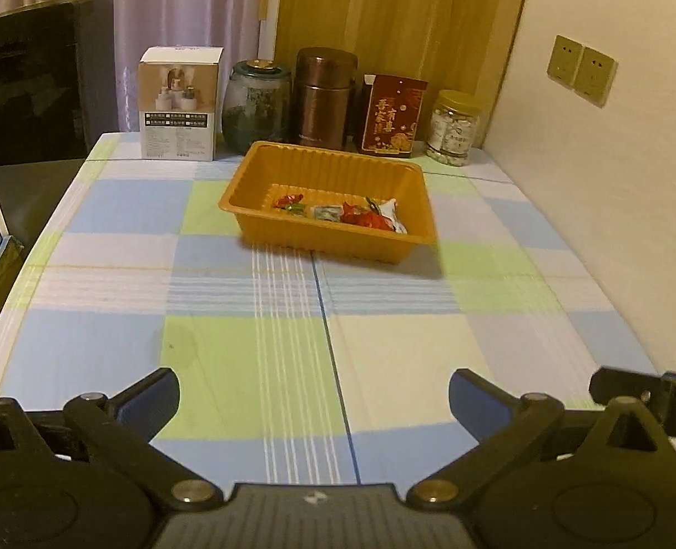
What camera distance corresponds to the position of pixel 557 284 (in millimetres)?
585

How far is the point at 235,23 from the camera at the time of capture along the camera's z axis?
1.311 metres

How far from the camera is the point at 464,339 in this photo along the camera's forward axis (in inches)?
18.69

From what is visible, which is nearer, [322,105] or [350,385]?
[350,385]

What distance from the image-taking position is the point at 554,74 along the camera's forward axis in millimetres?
661

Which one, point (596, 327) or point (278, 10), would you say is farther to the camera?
point (278, 10)

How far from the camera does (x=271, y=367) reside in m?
0.407

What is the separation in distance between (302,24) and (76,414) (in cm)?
78.4

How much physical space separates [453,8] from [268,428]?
0.817 m

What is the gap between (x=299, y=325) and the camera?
457 mm

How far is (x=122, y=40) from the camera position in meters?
1.254

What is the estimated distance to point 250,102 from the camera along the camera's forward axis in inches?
26.15

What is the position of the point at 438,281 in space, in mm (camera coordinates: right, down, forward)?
(135, 10, 549)

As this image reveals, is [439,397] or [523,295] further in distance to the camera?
[523,295]

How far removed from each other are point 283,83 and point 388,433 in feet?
1.905

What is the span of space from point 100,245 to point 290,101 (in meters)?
0.424

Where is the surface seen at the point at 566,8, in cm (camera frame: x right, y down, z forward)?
(44.6, -50.5, 58.3)

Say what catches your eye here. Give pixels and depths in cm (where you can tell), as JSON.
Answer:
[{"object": "snacks", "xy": [354, 212], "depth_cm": 57.6}, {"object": "bench", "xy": [381, 341], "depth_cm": 45.5}, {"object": "dark glass jar", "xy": [255, 105]}, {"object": "white carton", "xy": [178, 104], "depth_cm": 61.3}, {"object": "brown canister", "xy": [326, 97], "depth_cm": 69.3}, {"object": "yellow lid", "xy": [460, 101], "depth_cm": 76.2}]
